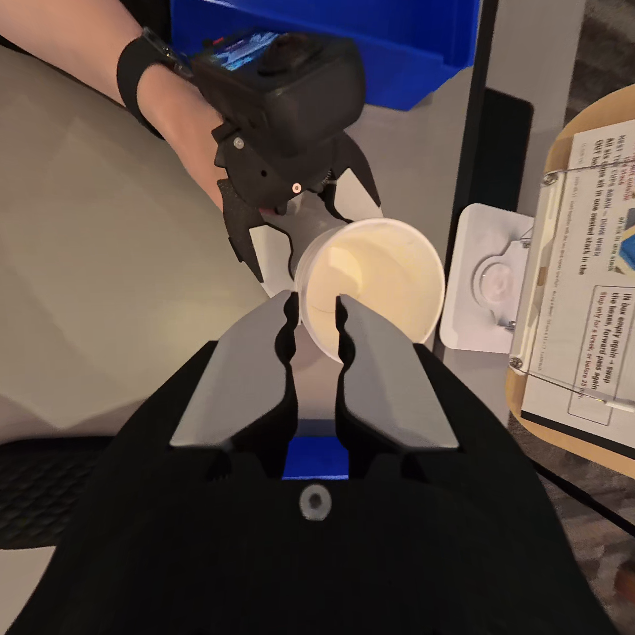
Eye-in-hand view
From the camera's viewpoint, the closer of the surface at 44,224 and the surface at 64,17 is the surface at 64,17.
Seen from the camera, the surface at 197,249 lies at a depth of 32.5 centimetres.
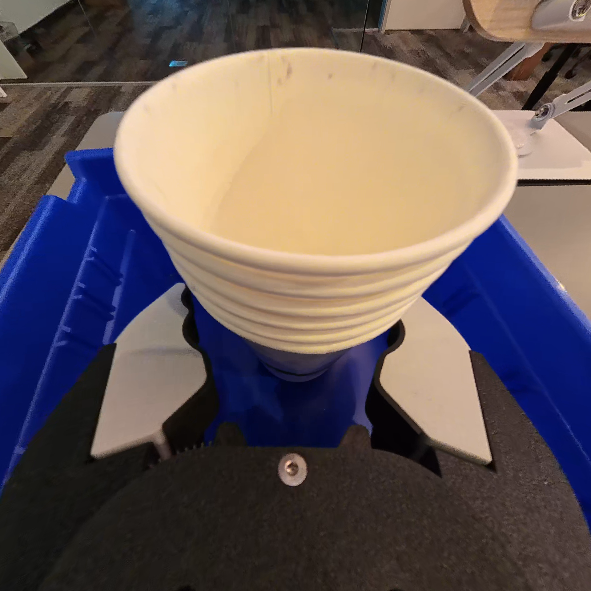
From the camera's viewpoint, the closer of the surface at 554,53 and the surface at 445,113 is the surface at 445,113.
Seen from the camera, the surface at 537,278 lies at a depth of 10.2 centimetres.
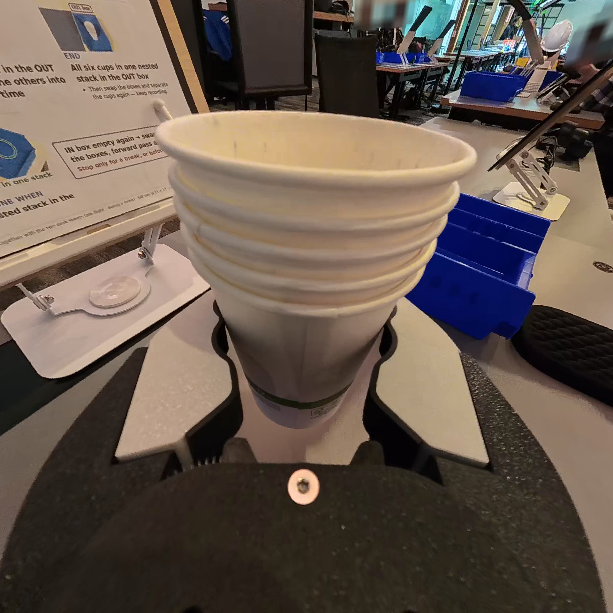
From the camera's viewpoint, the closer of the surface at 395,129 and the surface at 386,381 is the surface at 386,381.
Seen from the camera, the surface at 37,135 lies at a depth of 19.9 centimetres.
